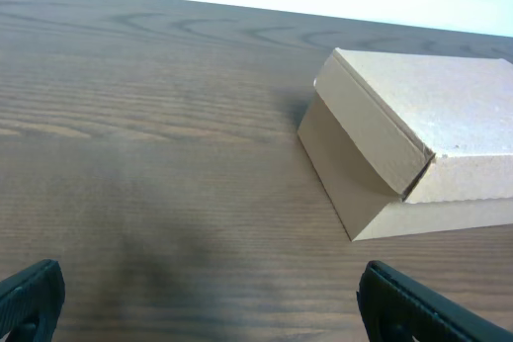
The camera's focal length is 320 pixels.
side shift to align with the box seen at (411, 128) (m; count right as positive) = +0.129
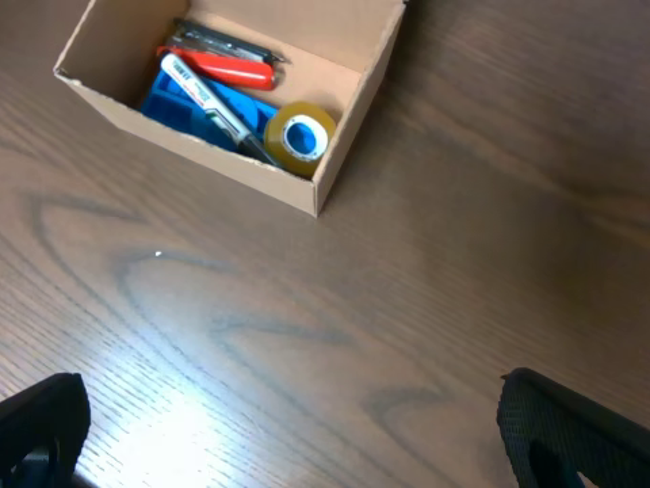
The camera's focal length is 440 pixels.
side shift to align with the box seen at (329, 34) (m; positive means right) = +0.030
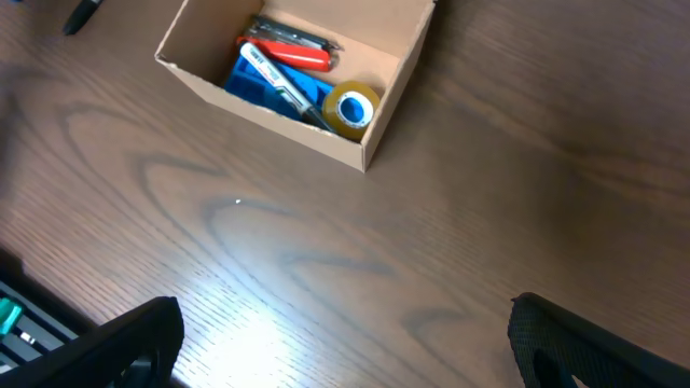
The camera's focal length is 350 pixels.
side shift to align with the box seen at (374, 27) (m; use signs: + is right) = +0.030
